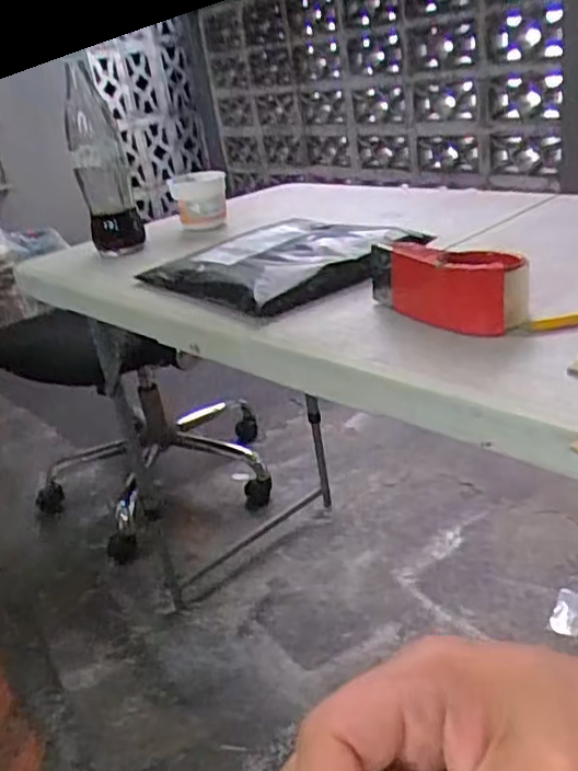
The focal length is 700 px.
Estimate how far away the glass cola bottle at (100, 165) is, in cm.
102.3
